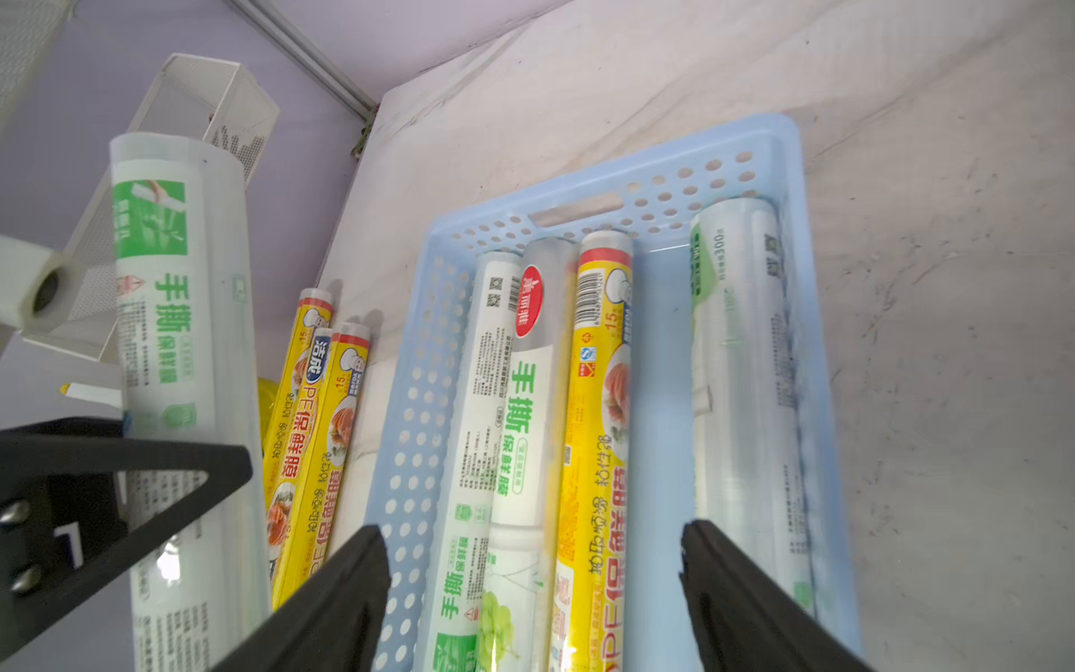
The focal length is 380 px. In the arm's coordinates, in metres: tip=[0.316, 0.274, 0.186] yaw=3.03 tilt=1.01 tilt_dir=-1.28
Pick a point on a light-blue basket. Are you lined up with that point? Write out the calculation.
Light-blue basket: at (741, 159)
Where the gripper would land if lowered vertically: (684, 527)
Offset right in the picture: about 0.072 m
Offset up in the picture: about 0.167 m
Picture right, in the arm's axes = (cos(yaw), sin(yaw)) = (cos(3.03), sin(3.03)) = (-0.994, 0.111)
Picture up, in the arm's axes = (-sin(yaw), cos(yaw)) = (-0.111, -0.994)
Move = offset right * picture right + offset up * picture up = 0.072 * (-0.994, 0.111) + 0.167 * (-0.111, -0.994) = (-0.090, -0.158) m
Goal = tip + move = (0.316, 0.274) + (-0.090, -0.158) = (0.226, 0.116) m
Length of the move = sqrt((-0.090)^2 + (-0.158)^2) = 0.182 m
Lined up (within 0.02 m)? 0.182 >= 0.02, so no
